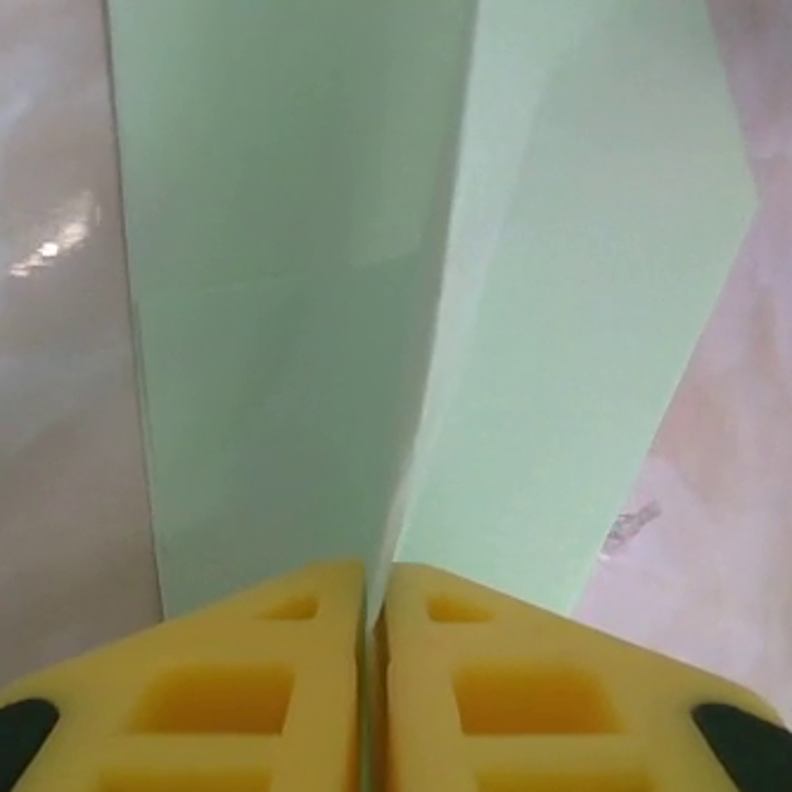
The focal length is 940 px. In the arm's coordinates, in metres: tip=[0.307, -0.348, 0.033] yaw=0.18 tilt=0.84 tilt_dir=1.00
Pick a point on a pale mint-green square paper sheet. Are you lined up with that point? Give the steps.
Pale mint-green square paper sheet: pixel (423, 307)
Where the gripper would land, going straight down: (284, 577)
Offset right in the image ~ 0.021 m
Offset up in the image ~ 0.033 m
Image right, in the arm's axes = (cos(yaw), sin(yaw)) = (cos(0.18), sin(0.18)) = (0.984, 0.179)
Image up, in the arm's axes = (-sin(yaw), cos(yaw)) = (-0.179, 0.984)
Move = offset right * image right + offset up * image up = 0.021 * (0.984, 0.179) + 0.033 * (-0.179, 0.984) = (0.015, 0.036) m
New position = tip + move = (0.307, -0.348) + (0.015, 0.036) = (0.322, -0.312) m
Length of the move = sqrt(0.015**2 + 0.036**2) = 0.039 m
Lined up (within 0.02 m)? 0.039 >= 0.02, so no
